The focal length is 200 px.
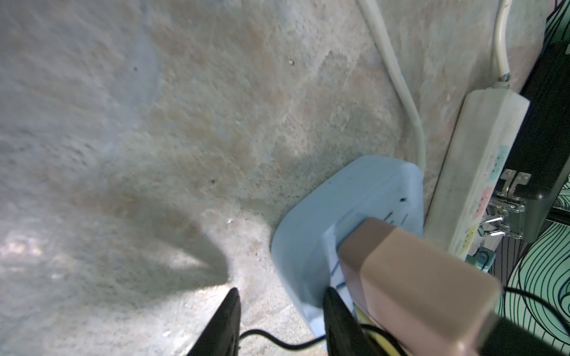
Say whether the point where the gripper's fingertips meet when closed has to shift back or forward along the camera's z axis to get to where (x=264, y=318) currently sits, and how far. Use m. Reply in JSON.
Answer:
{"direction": "forward", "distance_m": 0.027}

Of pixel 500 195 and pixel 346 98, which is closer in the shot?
pixel 346 98

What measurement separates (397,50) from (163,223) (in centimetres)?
15.3

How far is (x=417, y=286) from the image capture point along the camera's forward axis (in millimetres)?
68

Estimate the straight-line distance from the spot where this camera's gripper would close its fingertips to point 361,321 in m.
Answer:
0.040

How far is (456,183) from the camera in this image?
19.7cm

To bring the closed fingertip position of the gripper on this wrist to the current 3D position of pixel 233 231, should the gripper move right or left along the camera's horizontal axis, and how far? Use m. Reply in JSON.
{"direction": "left", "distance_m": 0.022}

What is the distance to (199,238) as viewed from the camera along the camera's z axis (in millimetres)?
86

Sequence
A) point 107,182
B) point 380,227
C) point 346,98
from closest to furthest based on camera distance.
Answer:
point 107,182, point 380,227, point 346,98

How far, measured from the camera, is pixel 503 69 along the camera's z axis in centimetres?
18.7

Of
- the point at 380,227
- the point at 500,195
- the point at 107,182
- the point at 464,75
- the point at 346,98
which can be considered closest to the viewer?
the point at 107,182

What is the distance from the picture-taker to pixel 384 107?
0.129m

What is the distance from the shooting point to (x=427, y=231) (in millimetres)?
222

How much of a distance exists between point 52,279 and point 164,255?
3.1cm

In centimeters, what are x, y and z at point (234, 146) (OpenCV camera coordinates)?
(-1.9, -1.4, 8.3)

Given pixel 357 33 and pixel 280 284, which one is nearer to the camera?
pixel 357 33

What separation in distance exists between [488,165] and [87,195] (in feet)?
0.937

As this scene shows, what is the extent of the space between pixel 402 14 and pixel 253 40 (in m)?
0.098

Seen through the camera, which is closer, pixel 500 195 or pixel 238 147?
pixel 238 147

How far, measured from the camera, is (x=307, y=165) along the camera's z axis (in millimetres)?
107

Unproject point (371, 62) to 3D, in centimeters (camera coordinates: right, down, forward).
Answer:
(5.1, -6.3, 11.1)

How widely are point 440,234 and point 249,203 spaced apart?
222 mm

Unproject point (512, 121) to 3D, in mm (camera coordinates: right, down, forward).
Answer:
(216, -53, 186)

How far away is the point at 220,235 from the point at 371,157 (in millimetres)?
93

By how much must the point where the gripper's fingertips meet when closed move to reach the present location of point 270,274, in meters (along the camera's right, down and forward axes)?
(-0.006, -0.001, 0.019)

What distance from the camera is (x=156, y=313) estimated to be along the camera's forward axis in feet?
0.278

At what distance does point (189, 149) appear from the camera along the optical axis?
0.074 metres
